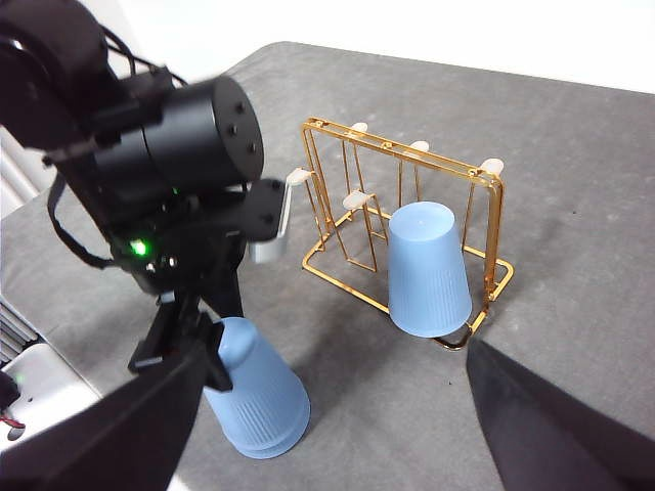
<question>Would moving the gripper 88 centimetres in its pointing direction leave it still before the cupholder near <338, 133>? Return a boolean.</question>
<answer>False</answer>
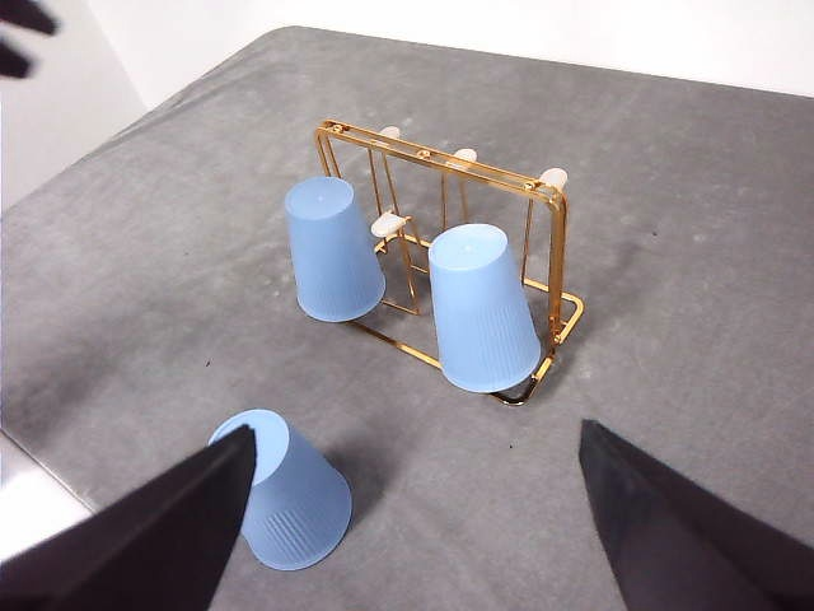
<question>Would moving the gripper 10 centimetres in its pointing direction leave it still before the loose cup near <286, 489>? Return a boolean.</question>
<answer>True</answer>
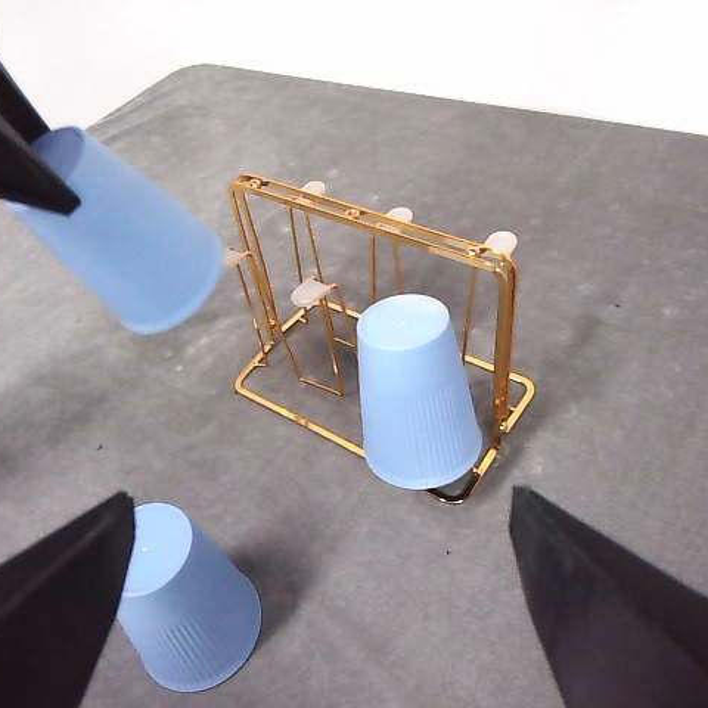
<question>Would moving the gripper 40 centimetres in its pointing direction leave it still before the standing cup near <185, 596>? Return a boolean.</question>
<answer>False</answer>
